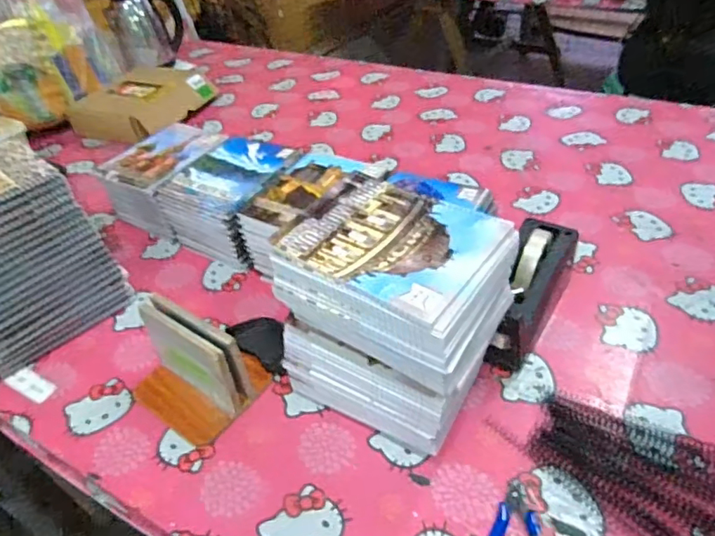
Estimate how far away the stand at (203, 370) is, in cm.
64.5
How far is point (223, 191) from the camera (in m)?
0.836
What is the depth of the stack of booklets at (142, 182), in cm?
96.5
